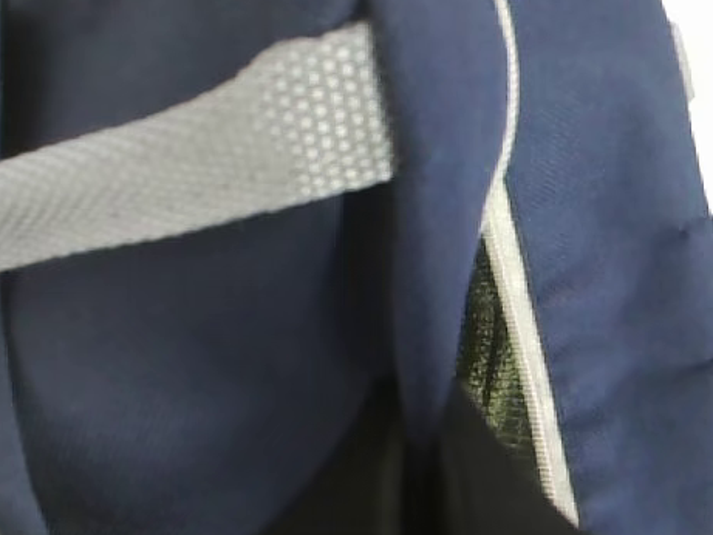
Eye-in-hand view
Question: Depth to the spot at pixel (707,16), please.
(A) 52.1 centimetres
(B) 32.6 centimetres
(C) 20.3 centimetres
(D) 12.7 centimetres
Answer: (A) 52.1 centimetres

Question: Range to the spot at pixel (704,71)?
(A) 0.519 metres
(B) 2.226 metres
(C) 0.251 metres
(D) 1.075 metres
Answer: (A) 0.519 metres

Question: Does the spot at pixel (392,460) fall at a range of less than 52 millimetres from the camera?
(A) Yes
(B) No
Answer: (B) No

